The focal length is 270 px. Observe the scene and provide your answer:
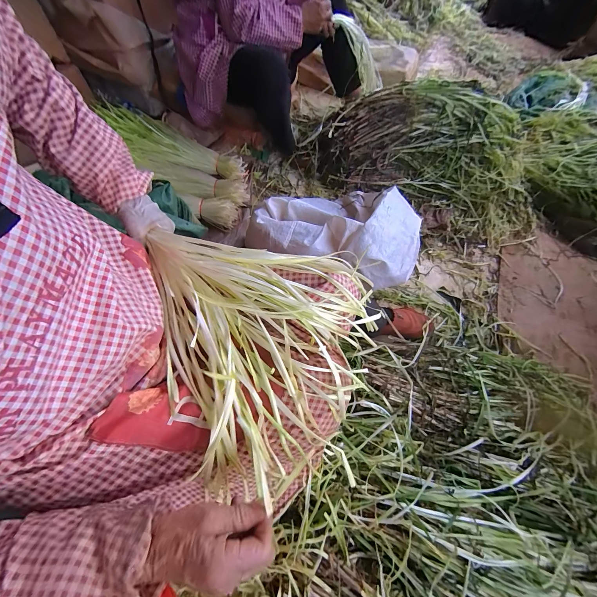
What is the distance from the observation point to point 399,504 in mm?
481

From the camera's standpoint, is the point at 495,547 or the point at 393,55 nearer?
the point at 495,547

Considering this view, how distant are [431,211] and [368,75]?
22.16 inches

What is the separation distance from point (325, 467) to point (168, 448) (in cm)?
31.7

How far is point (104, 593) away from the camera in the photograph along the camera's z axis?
21.8cm

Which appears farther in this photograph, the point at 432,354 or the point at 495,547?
the point at 432,354

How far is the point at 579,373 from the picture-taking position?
753 mm

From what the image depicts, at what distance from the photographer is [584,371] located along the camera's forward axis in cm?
75.6

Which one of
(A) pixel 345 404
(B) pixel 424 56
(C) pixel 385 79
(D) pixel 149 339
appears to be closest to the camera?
(D) pixel 149 339

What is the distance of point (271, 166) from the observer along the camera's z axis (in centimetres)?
107.4

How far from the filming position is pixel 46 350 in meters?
0.226

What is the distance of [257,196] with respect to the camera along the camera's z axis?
3.292ft

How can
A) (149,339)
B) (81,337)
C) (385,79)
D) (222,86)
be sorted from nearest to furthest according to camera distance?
(81,337)
(149,339)
(222,86)
(385,79)

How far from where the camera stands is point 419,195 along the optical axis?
3.248 feet

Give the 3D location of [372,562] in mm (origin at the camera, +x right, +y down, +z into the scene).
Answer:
(128, 455, 468)

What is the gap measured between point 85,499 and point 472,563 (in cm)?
58.8

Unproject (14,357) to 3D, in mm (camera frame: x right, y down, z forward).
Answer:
(-210, 44, 201)

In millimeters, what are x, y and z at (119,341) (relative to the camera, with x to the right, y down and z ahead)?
(-183, 44, 278)

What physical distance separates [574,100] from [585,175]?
1.664 ft

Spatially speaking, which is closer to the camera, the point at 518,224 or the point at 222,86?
the point at 222,86

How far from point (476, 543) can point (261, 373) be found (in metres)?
0.495

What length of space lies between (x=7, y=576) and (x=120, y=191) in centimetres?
41.4

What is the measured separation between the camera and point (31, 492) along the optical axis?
0.283m
